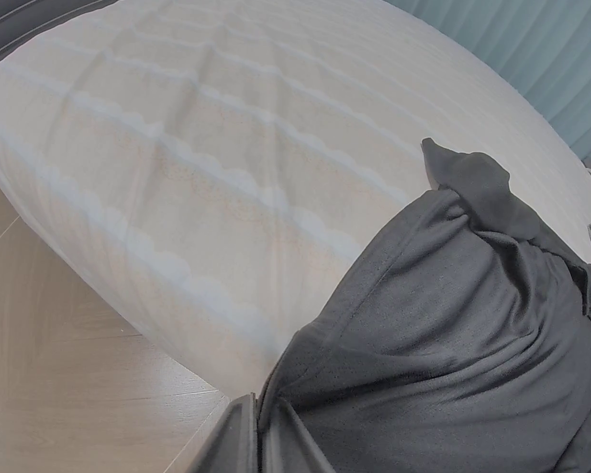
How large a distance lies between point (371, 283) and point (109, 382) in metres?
0.572

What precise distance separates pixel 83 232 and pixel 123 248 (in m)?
0.040

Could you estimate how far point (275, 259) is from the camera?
14.8 centimetres

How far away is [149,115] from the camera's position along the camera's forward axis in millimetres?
178

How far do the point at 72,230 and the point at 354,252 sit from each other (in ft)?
0.660

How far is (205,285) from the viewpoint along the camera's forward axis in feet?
0.438

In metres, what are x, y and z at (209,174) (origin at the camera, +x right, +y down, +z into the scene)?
(-0.058, -0.044, 0.164)

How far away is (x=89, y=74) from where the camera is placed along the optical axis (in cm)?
18.9

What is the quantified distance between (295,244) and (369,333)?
6.9cm

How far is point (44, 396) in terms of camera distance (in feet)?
1.007

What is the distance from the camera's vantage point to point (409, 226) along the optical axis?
7.11 inches

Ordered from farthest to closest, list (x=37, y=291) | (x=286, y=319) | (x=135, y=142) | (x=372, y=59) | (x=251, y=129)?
(x=37, y=291)
(x=372, y=59)
(x=251, y=129)
(x=135, y=142)
(x=286, y=319)

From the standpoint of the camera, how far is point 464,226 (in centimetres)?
20.4

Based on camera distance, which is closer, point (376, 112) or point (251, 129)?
point (251, 129)

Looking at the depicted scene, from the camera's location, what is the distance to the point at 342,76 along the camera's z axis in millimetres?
286

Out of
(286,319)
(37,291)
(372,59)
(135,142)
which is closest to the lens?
(286,319)

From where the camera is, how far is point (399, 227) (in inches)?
7.10

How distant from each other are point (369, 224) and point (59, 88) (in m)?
0.331

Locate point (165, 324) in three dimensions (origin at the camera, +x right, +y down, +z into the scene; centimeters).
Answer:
(-8.0, 5.4, 13.4)

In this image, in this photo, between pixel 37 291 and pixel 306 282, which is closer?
pixel 306 282

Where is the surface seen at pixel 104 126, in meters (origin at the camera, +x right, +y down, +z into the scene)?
(-0.153, -0.098, 0.163)

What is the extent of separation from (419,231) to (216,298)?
150 millimetres

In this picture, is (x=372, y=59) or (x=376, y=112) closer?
(x=376, y=112)
